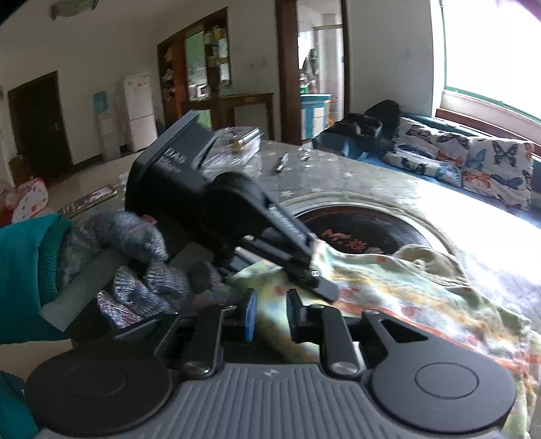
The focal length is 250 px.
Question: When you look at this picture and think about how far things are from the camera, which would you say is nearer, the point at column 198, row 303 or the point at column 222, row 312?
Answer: the point at column 222, row 312

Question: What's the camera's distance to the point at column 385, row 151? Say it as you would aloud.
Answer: one thousand six hundred thirty-five millimetres

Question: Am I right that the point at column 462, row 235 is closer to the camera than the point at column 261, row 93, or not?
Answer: yes

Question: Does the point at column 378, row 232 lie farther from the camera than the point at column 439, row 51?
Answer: no

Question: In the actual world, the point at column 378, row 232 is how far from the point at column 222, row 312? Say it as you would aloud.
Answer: three hundred thirteen millimetres

